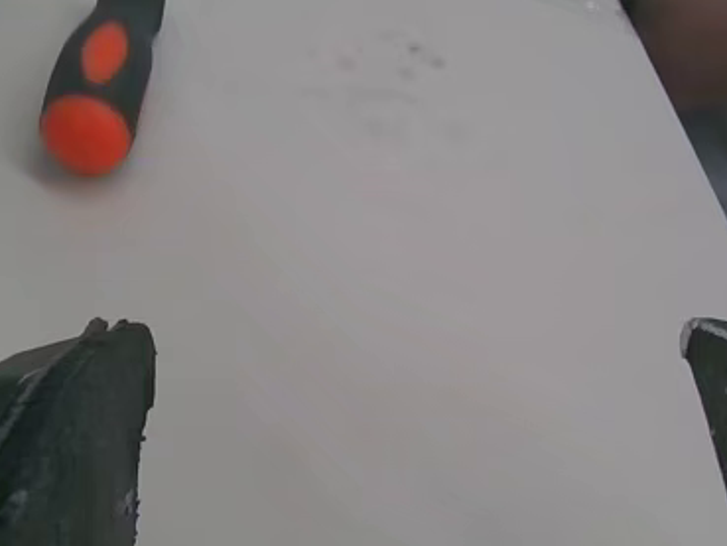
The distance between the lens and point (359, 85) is 11.7 inches.
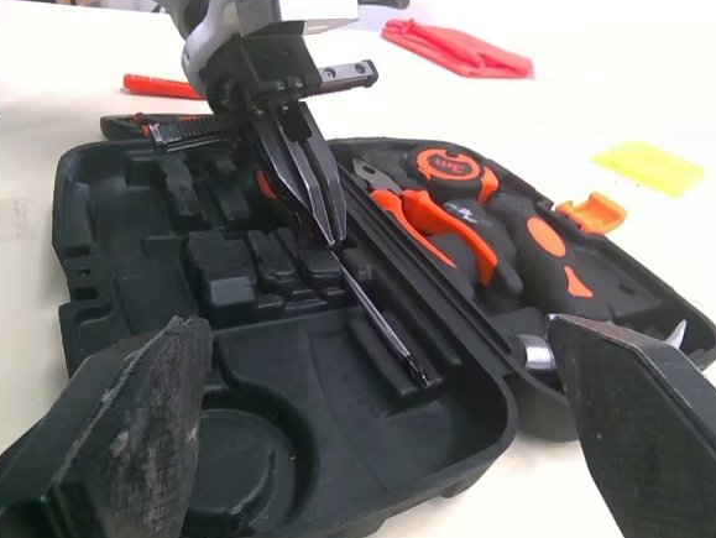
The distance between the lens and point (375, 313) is 8.6 inches.
